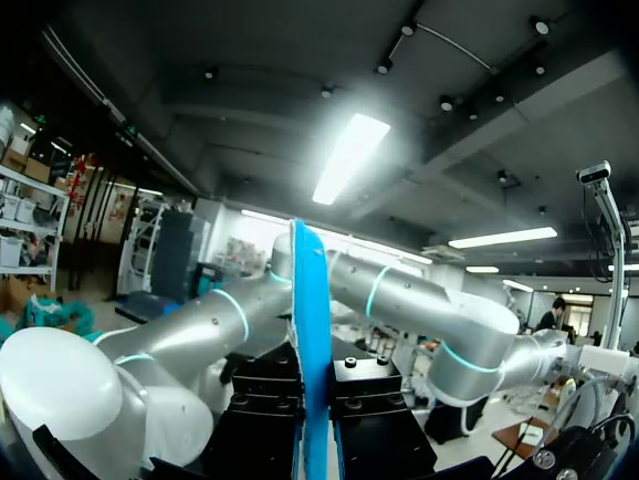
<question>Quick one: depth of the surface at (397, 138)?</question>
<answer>239.7cm</answer>
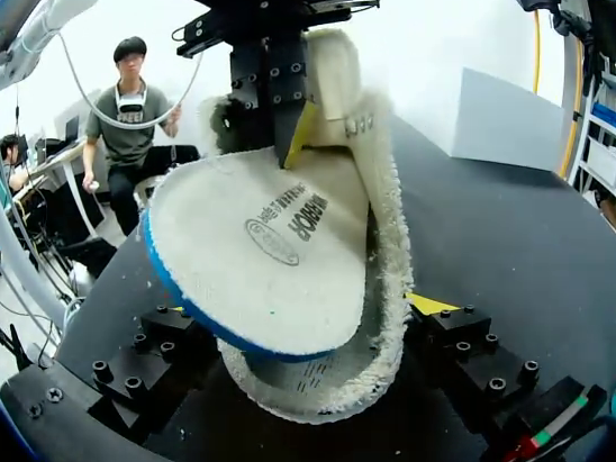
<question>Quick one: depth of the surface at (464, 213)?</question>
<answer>18.8cm</answer>
